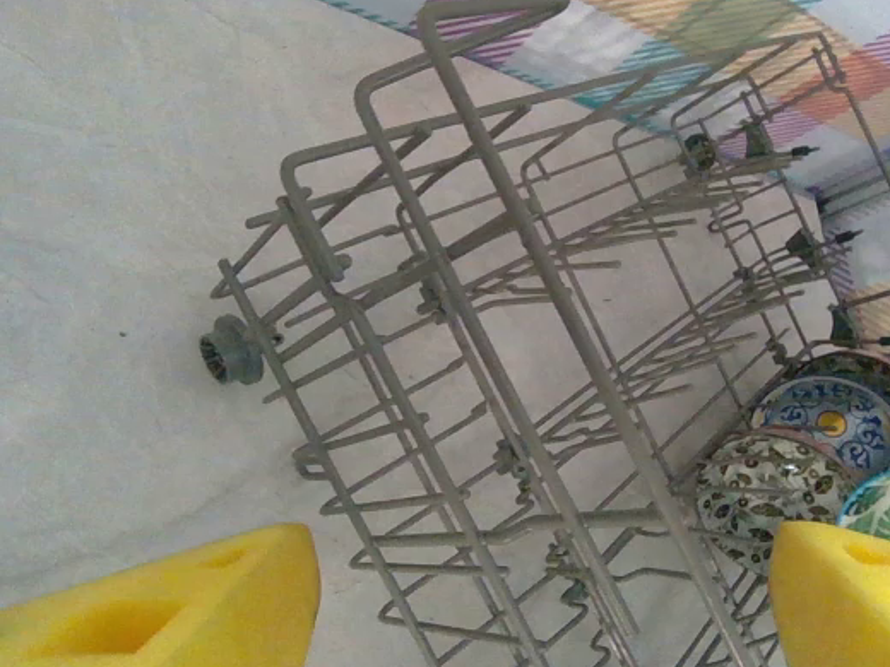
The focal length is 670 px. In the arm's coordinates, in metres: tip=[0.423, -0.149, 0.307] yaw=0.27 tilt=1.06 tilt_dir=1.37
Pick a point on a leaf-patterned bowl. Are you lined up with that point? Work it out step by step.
Leaf-patterned bowl: pixel (765, 478)
Going straight down, the gripper lands at: (139, 597)
Gap right in the image ≈ 0.386 m
Gap up in the image ≈ 0.082 m
Image right, in the arm's axes = (cos(yaw), sin(yaw)) = (cos(0.27), sin(0.27)) = (0.964, 0.267)
Image up, in the arm's axes = (-sin(yaw), cos(yaw)) = (-0.267, 0.964)
Move = gap right · image right + gap up · image up = 0.386 · (0.964, 0.267) + 0.082 · (-0.267, 0.964) = (0.350, 0.182) m
Goal = tip + move = (0.423, -0.149) + (0.350, 0.182) = (0.773, 0.033) m
Length of the move = √(0.350² + 0.182²) = 0.394 m
Lined up (within 0.02 m)? 0.394 ≥ 0.02, so no
